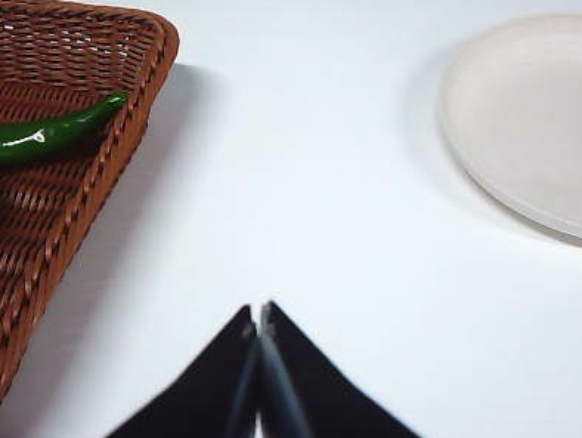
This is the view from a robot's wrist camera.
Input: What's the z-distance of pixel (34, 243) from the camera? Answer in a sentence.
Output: The camera sees pixel (34, 243) at a depth of 381 millimeters.
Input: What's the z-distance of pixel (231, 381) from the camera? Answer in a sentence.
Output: The camera sees pixel (231, 381) at a depth of 97 millimeters.
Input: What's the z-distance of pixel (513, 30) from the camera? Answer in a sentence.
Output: The camera sees pixel (513, 30) at a depth of 476 millimeters.
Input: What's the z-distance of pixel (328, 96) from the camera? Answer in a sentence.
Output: The camera sees pixel (328, 96) at a depth of 479 millimeters.
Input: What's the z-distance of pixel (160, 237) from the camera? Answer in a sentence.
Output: The camera sees pixel (160, 237) at a depth of 403 millimeters.
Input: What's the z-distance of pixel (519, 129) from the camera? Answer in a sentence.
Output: The camera sees pixel (519, 129) at a depth of 446 millimeters.
